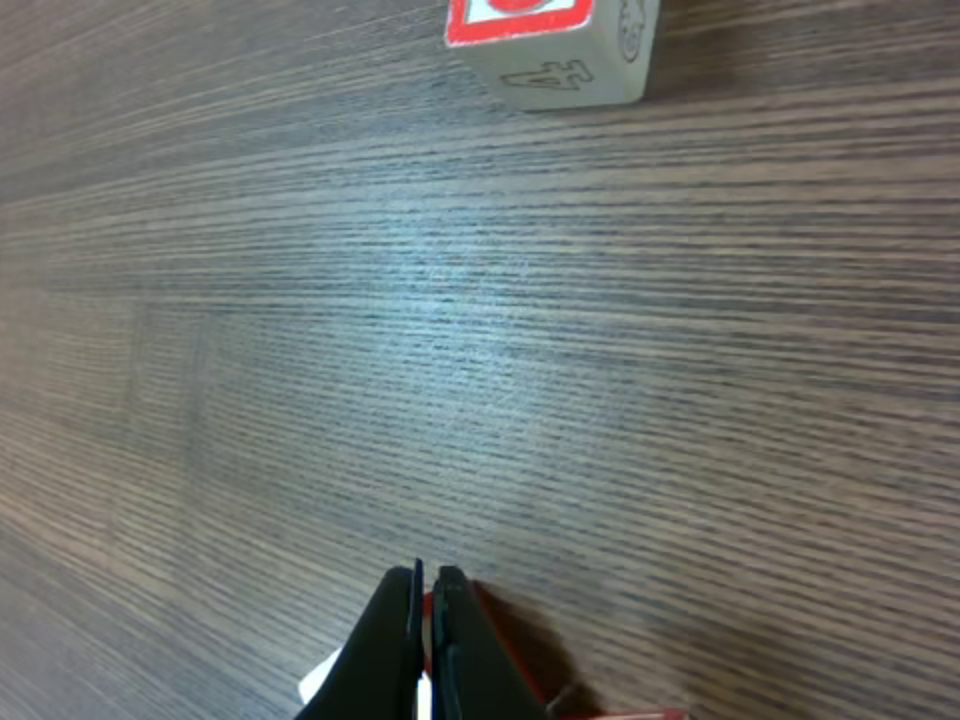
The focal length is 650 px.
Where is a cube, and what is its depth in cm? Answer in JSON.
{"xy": [555, 51], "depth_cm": 11.4}
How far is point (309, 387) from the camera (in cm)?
17.5
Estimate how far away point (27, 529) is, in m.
0.255
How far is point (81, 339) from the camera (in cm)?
24.4
